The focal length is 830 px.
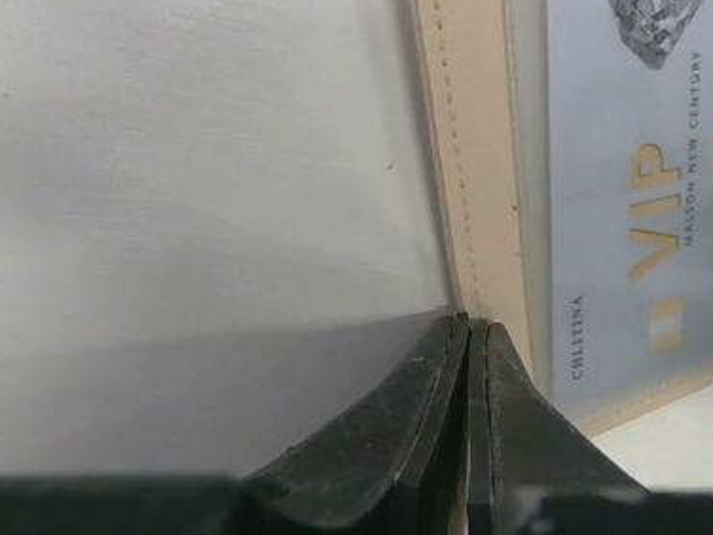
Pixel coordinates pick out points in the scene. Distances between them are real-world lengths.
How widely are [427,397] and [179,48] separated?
0.207ft

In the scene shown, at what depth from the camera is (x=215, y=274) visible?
13.6 cm

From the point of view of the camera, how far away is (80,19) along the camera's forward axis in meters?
0.120

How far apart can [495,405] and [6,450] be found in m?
0.076

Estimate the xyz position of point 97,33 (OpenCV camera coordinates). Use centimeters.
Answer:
(-3.5, -3.3, 12.1)

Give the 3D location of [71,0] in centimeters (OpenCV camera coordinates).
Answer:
(-3.8, -3.6, 11.9)

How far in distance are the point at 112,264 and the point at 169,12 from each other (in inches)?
1.50

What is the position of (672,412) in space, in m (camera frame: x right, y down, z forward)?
(0.072, 0.033, 0.180)

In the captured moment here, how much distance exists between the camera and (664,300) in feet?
0.542

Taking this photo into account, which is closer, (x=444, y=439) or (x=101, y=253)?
(x=444, y=439)

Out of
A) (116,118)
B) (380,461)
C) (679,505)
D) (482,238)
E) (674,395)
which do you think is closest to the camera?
(679,505)

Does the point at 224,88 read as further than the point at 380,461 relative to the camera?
Yes

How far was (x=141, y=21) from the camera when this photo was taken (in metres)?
0.123

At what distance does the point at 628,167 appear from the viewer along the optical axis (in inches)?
6.02

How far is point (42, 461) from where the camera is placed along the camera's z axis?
13.5cm

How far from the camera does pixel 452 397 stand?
4.21 inches

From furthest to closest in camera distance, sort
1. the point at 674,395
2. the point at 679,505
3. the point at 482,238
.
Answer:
the point at 674,395 > the point at 482,238 > the point at 679,505

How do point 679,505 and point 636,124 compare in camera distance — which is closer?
point 679,505

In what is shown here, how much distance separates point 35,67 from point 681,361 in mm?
135

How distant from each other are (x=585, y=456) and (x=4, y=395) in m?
0.088

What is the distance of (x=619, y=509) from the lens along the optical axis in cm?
3.2

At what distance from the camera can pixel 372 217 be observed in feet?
0.469
